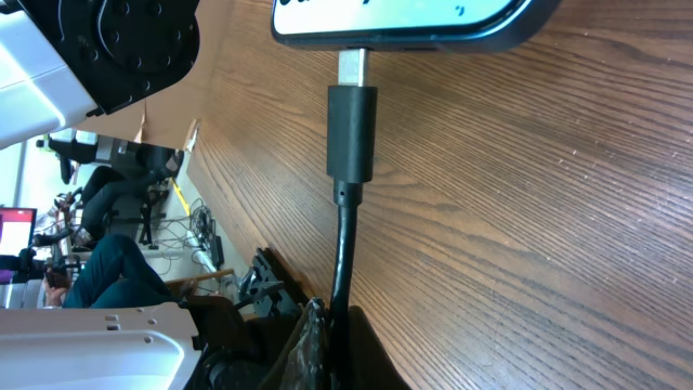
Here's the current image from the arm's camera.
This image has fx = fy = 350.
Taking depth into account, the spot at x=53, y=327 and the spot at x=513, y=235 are 35 cm apart.
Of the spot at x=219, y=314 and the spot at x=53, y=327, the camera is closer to the spot at x=53, y=327.
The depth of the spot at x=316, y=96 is 49 cm.
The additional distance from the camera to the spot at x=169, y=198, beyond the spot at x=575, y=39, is 345 cm.
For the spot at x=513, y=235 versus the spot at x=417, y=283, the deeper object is the spot at x=417, y=283.
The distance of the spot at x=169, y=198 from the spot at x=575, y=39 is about 400 cm.
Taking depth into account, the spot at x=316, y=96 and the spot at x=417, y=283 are 29 cm apart.
